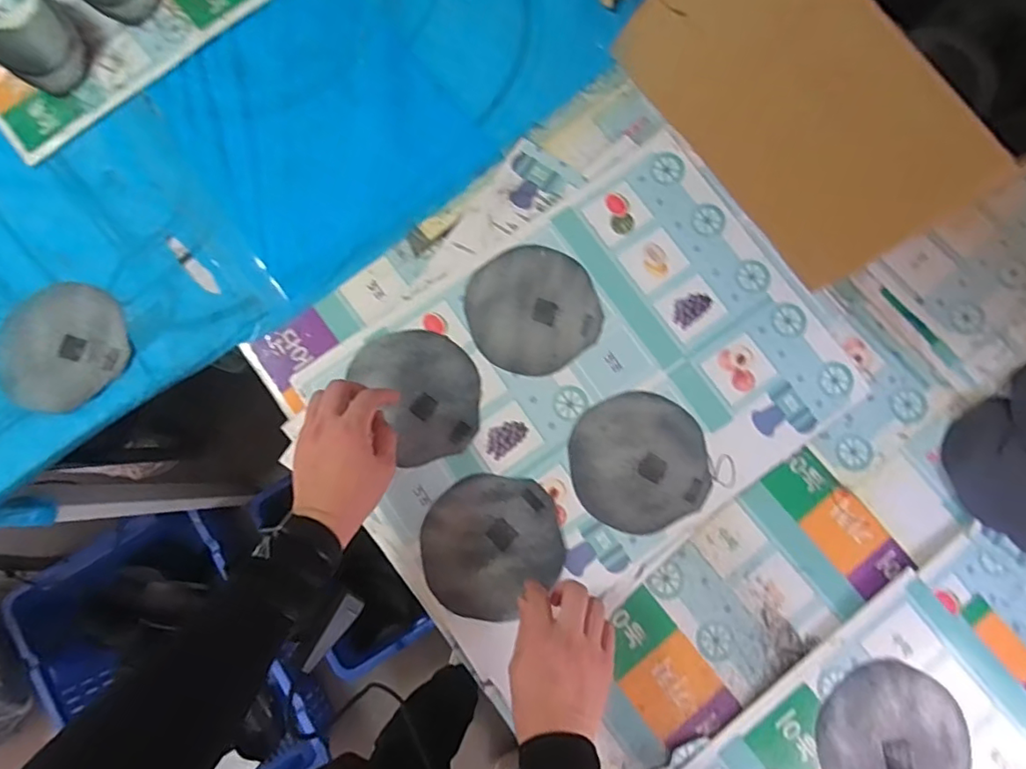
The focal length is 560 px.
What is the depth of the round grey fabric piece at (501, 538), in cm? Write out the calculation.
Edge pixels: (490, 473), (490, 622)
Real size ≈ 16.1 cm
Size in pixels = 622 - 473 = 149 px
Depth = focal length × real size / size in pixels = 560 × 16.1 / 149 = 60.5 cm
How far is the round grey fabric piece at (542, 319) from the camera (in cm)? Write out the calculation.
Edge pixels: (464, 310), (603, 310)
Real size ≈ 16.0 cm
Size in pixels = 603 - 464 = 139 px
Depth = focal length × real size / size in pixels = 560 × 16.0 / 139 = 64.5 cm
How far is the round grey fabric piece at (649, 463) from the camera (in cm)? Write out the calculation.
Edge pixels: (568, 463), (710, 463)
Real size ≈ 15.4 cm
Size in pixels = 710 - 568 = 142 px
Depth = focal length × real size / size in pixels = 560 × 15.4 / 142 = 60.7 cm
